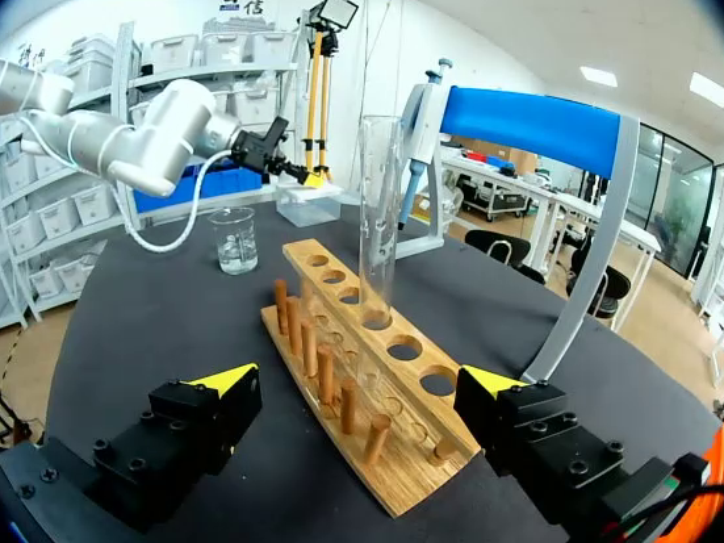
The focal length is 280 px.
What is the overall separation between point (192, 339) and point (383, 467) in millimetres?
232

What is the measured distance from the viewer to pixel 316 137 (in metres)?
2.110

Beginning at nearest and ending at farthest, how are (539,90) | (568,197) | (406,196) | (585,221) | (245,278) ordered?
(406,196), (245,278), (568,197), (585,221), (539,90)

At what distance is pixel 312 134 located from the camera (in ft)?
5.211

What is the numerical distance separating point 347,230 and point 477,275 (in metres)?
0.254

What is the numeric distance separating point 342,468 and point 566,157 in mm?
320

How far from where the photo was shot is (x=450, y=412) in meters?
0.120

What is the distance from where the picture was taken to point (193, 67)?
3.476ft

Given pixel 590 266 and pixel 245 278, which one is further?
pixel 245 278

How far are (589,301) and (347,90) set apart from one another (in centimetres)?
263.0

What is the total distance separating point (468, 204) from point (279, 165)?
3125mm

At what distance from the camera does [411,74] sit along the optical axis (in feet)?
7.912

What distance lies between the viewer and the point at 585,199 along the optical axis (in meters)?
2.249

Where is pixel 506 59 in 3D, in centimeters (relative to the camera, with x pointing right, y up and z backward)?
(230.5, 336.3, -298.8)

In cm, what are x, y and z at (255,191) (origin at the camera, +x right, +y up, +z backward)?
(-67.1, 50.7, -161.2)

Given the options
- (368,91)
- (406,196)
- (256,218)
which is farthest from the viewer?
(368,91)

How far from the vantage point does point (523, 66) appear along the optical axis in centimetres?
324.4

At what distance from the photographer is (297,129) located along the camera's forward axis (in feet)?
5.318

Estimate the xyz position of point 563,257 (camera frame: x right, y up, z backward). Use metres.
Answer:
(2.237, 0.160, -2.495)

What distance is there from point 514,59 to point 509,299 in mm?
5044

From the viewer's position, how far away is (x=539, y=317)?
0.319 m

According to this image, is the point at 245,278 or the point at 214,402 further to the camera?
the point at 245,278

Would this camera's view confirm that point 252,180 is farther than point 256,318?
Yes
